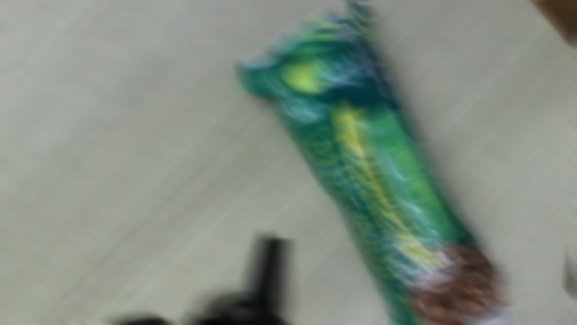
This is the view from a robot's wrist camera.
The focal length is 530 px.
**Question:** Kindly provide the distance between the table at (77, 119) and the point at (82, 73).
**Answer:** about 17 mm

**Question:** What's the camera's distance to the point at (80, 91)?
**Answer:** about 211 mm

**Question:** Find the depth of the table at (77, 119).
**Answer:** about 212 mm

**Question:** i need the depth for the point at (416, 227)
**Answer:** about 189 mm

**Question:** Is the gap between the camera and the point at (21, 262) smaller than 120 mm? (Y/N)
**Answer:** N

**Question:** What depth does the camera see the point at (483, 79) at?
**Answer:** about 210 mm

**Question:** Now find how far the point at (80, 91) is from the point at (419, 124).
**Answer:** about 131 mm

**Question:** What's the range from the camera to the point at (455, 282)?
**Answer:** about 194 mm

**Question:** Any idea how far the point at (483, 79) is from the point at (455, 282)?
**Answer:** about 81 mm

